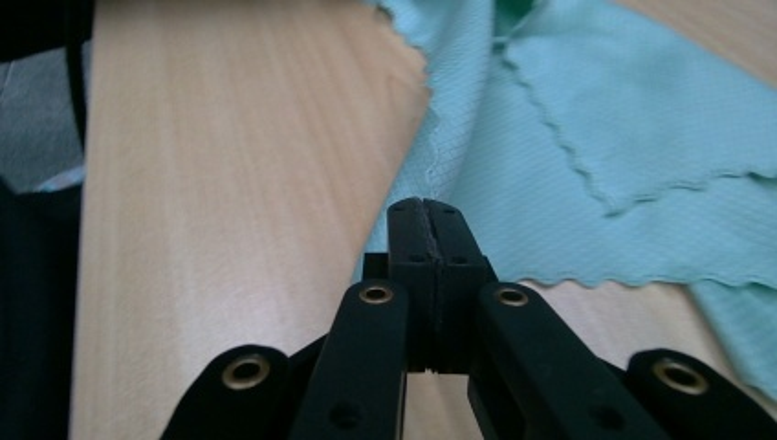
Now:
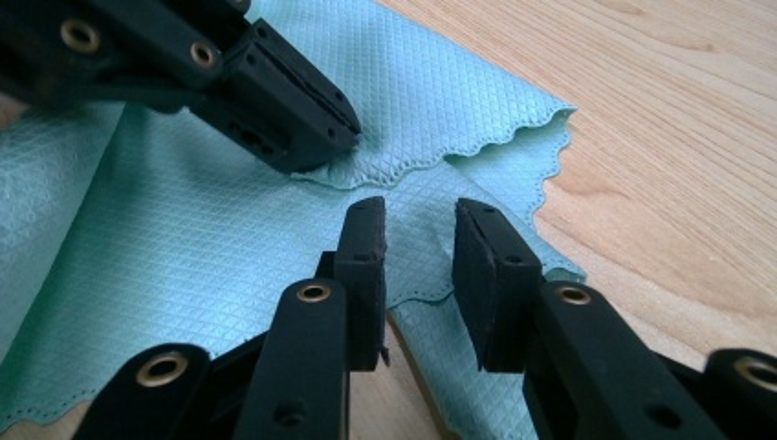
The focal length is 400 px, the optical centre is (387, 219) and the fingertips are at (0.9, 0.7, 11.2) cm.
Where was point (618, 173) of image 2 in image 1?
out of view
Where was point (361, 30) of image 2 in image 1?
[660, 52]
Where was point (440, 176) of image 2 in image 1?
[746, 186]
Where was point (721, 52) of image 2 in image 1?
out of view
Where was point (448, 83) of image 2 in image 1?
[747, 110]
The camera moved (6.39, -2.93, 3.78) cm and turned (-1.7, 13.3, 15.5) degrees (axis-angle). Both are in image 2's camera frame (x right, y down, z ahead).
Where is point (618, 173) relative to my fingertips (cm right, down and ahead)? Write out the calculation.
In image 1: out of view, so can't triangulate
Depth by eye ≈ 13.1 cm
Right of the camera = (x - centre x) * depth / focal length = (618 - 387) * 13.1 / 400 = 7.6 cm
Down from the camera = (y - centre y) * depth / focal length = (173 - 219) * 13.1 / 400 = -1.5 cm
From the fingertips = (right, down, depth) - fingertips = (7.6, -1.5, 13.1) - (0.9, 0.7, 11.2) = (6.7, -2.2, 1.9) cm
Between the fingers? no
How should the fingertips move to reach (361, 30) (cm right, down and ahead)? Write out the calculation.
In image 1: (660, 52)
Lens distortion: small
Without the rotation = (660, 52) rotated by (1.7, -13.3, -15.5) degrees = (496, 7)
Shift in x = 496 - 361 = 135 px
Pixels from centre = 496 - 387 = 109 px
Depth = (focal length * move right - pixels from centre * move ahead) / shift = (400 * 6.39 - 109 * 3.78) / 135 = (2556 - 412.02) / 135 = 2143.98 / 135 = 15.9 cm
Right of the camera = (x - centre x) * depth / focal length = (361 - 387) * 15.9 / 400 = -1.0 cm
Down from the camera = (y - centre y) * depth / focal length = (30 - 219) * 15.9 / 400 = -7.5 cm
From the fingertips = (right, down, depth) - fingertips = (-1.0, -7.5, 15.9) - (0.9, 0.7, 11.2) = (-1.9, -8.2, 4.7) cm
Between the fingers? no
